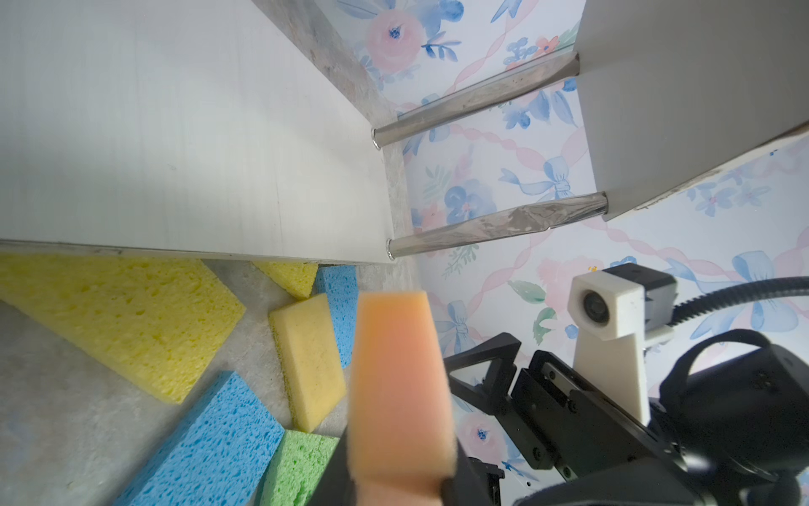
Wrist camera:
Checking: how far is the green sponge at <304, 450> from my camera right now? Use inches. 10.4 in.
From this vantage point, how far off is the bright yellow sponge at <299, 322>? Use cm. 28.4 cm.
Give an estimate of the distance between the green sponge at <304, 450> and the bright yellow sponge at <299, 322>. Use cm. 11.0 cm.
